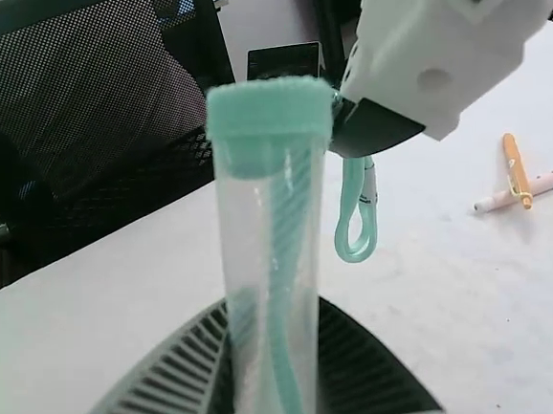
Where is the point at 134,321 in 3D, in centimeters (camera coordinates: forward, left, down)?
(35.4, 11.5, 9.3)

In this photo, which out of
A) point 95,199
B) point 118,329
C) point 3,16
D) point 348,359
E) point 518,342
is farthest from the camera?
point 95,199

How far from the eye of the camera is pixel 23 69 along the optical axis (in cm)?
58.4

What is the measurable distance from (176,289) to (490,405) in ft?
0.809

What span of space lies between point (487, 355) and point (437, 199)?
0.148 metres

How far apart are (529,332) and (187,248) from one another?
283 mm

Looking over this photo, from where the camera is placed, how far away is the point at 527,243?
0.307 metres

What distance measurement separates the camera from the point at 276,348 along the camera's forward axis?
95mm

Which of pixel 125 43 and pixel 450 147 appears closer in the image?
pixel 450 147

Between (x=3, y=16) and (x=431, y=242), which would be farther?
(x=3, y=16)

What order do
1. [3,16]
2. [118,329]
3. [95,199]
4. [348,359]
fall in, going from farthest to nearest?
[95,199] → [3,16] → [118,329] → [348,359]

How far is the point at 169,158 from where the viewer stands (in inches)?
29.42

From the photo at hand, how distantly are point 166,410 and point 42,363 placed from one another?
32.5 centimetres

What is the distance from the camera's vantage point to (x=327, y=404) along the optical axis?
88 mm

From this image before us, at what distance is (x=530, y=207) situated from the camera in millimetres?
328

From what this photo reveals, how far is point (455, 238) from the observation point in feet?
1.076

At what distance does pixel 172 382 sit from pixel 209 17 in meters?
0.648

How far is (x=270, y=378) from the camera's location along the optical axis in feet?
0.316

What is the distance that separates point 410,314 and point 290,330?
21.6 cm

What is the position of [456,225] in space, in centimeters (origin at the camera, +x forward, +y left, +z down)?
(33.8, -14.2, 1.4)

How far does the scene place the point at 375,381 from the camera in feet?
0.299

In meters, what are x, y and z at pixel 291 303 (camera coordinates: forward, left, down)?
(0.094, -0.003, 0.021)

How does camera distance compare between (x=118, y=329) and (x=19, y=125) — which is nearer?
(x=118, y=329)
